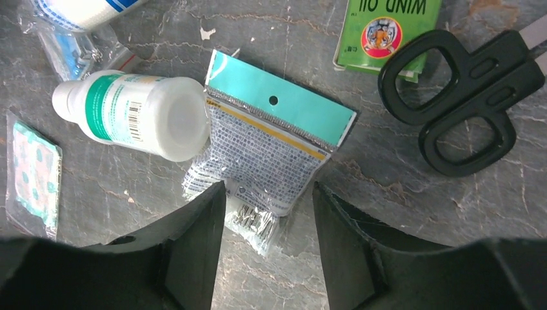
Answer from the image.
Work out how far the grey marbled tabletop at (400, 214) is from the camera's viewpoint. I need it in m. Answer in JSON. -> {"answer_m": 0.138}
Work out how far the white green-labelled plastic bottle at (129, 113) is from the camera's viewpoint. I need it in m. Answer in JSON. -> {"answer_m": 0.139}
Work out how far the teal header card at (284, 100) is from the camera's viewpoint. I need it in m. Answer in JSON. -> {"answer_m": 0.142}
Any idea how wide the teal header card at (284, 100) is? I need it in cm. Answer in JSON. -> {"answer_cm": 1.9}
